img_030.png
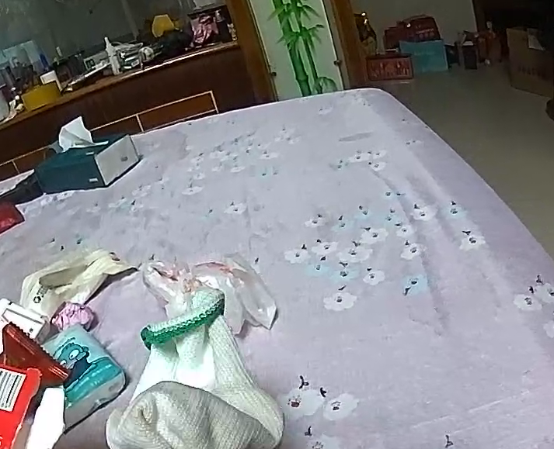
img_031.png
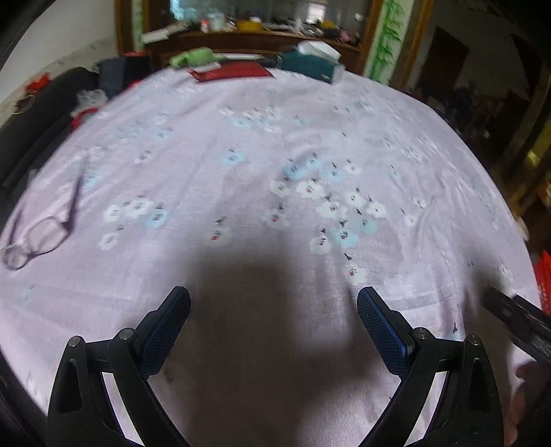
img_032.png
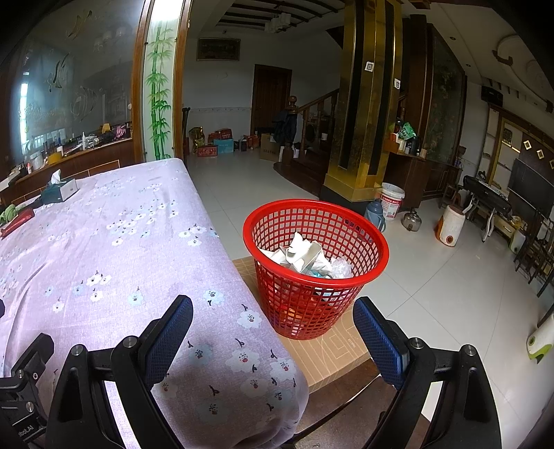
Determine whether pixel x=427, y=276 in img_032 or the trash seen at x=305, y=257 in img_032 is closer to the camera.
the trash seen at x=305, y=257 in img_032
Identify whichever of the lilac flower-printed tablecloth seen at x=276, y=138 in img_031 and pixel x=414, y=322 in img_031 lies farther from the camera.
the lilac flower-printed tablecloth seen at x=276, y=138 in img_031
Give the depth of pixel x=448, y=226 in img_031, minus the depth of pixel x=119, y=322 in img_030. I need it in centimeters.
-16.8cm
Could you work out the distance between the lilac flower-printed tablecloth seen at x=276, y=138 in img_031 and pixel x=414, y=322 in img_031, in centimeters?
22.4cm
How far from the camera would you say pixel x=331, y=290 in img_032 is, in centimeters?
23.3cm
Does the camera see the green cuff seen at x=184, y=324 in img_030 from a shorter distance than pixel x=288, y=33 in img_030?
yes
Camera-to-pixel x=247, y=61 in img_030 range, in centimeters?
120.3cm
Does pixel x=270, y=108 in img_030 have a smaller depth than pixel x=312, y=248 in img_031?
no
